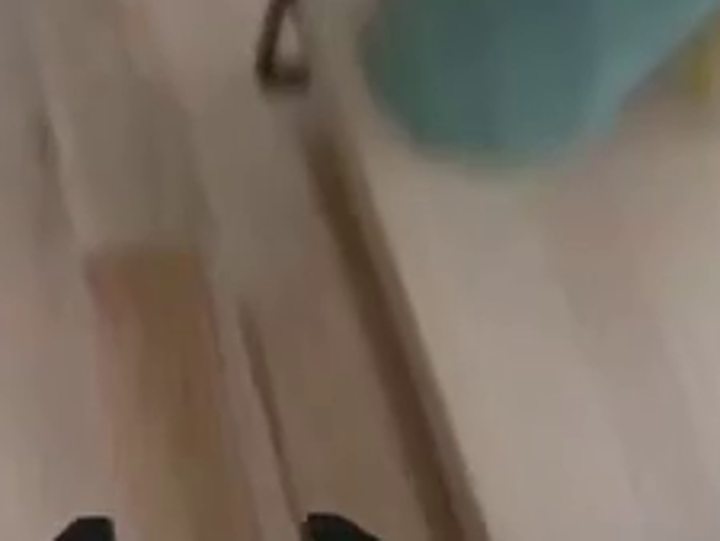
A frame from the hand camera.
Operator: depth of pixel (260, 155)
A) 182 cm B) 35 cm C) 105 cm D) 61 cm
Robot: B
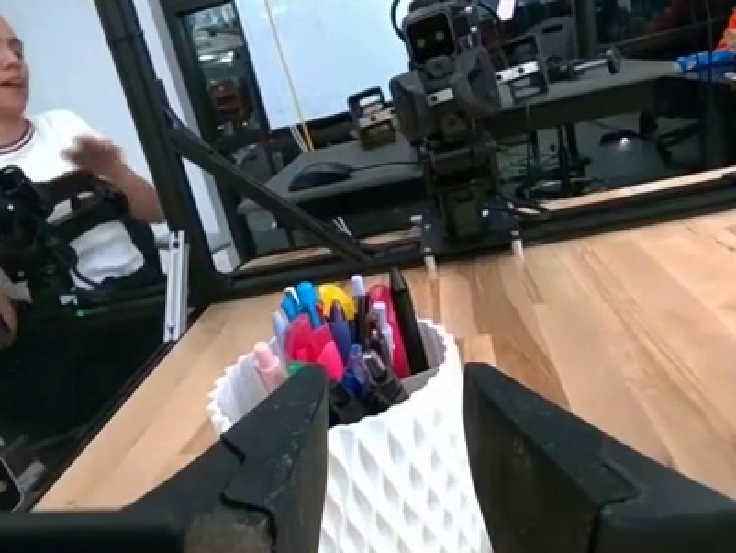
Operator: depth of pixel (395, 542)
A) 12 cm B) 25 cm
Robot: B
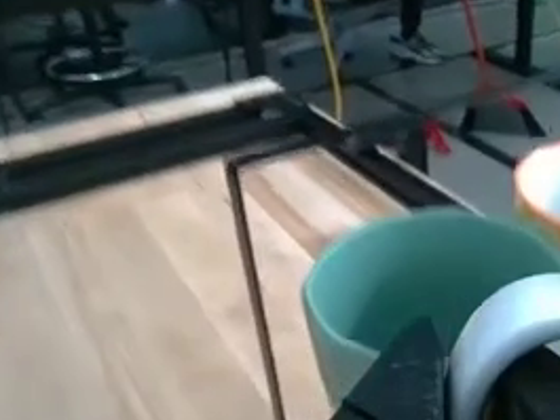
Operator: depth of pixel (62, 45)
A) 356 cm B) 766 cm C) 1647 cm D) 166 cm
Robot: A
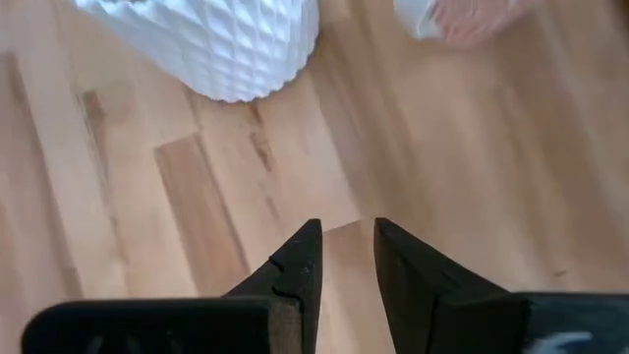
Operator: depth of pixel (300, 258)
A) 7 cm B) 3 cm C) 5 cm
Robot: A
